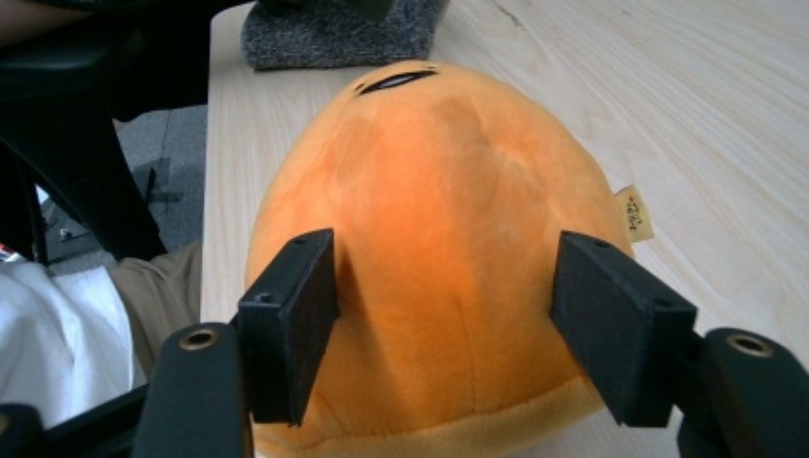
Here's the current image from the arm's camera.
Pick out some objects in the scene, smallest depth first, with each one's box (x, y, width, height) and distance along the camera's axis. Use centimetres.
1. dark gray cloth: [242, 0, 204, 71], 32.0 cm
2. black office chair: [0, 15, 166, 246], 35.4 cm

